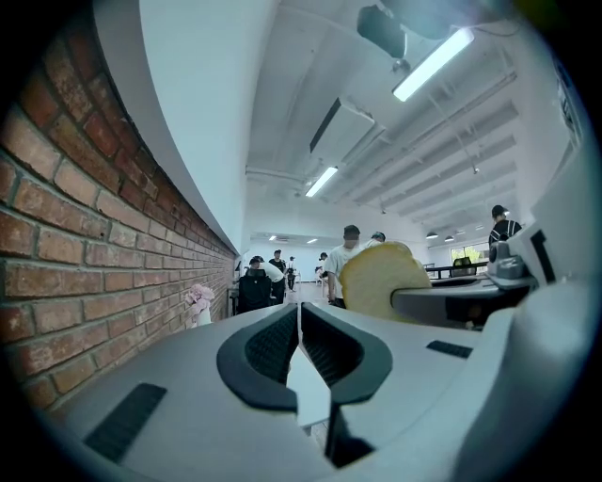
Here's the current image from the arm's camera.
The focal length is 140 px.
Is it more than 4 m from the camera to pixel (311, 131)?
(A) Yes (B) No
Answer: (B) No
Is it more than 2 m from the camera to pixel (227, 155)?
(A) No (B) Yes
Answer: (A) No
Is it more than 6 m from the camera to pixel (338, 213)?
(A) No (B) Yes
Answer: (A) No
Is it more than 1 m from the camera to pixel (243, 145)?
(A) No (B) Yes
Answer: (B) Yes
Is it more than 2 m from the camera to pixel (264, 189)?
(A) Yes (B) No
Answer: (A) Yes
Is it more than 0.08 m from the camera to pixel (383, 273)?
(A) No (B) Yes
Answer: (B) Yes
